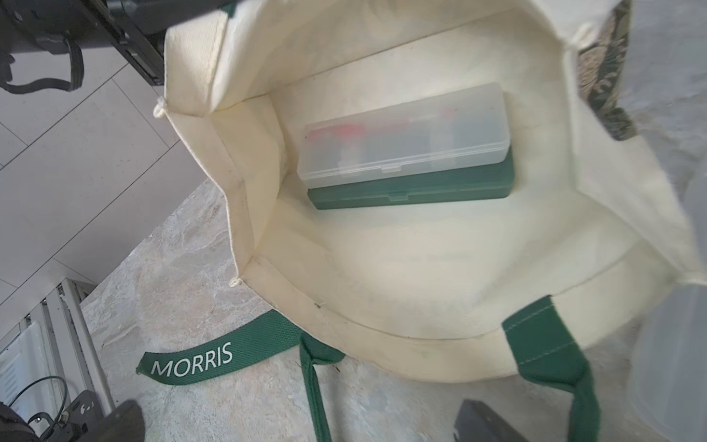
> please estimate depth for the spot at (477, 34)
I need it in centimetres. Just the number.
29.8
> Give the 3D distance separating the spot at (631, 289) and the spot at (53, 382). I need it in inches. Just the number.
21.8
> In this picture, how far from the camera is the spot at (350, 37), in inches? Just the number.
11.6
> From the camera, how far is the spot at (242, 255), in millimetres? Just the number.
214
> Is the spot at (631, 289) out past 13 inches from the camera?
no
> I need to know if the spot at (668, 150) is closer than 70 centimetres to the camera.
yes
